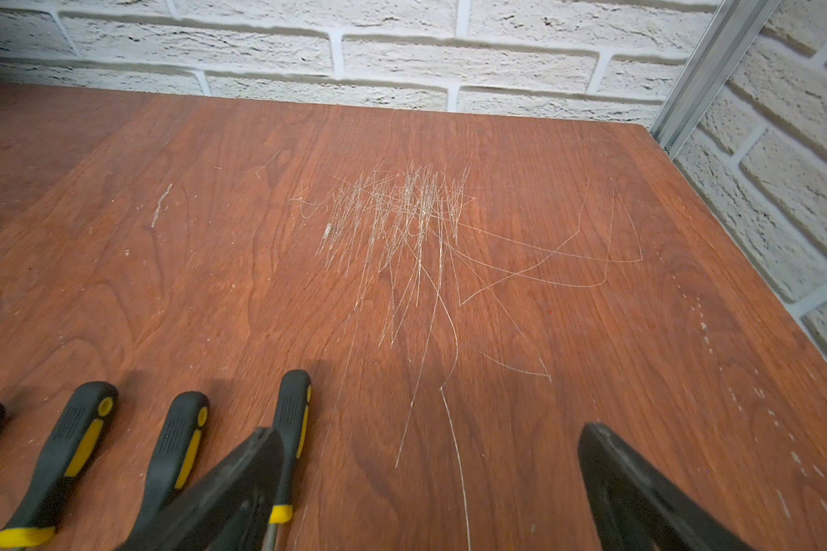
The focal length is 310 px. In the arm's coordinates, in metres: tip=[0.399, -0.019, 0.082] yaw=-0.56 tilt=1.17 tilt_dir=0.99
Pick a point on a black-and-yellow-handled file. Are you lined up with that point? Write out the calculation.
Black-and-yellow-handled file: at (175, 451)
Spot straight below the gripper: (426, 484)
Error right in the picture ~ -0.109 m
Error up in the picture ~ 0.007 m
Picture right, in the arm's axes = (cos(yaw), sin(yaw)) = (cos(-0.56), sin(-0.56)) = (0.847, -0.531)
Picture up, in the arm's axes = (-sin(yaw), cos(yaw)) = (0.531, 0.847)
Move = error right * picture right + error up * picture up = -0.109 * (0.847, -0.531) + 0.007 * (0.531, 0.847) = (-0.089, 0.064) m
Goal = tip + move = (0.399, -0.019) + (-0.089, 0.064) = (0.310, 0.045) m
Length of the move = sqrt((-0.089)**2 + 0.064**2) = 0.110 m
Lined up (within 0.02 m)? 0.110 >= 0.02, so no
